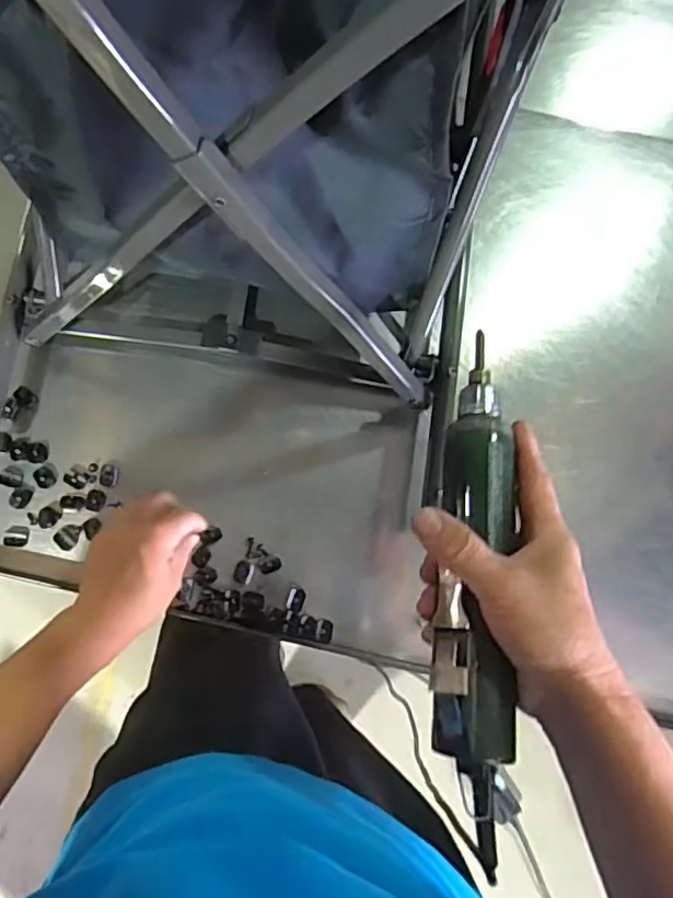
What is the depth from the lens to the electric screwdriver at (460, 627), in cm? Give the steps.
Edge pixels: (484, 334), (474, 815)
Real span across the view ~ 26.2 cm
Apparent span = sqrt((484 - 474)**2 + (815 - 334)**2) = 481 px
Focal length ~ 660 px
Depth = focal length * real span / apparent span = 660 * 26.2 / 481 = 36.0 cm
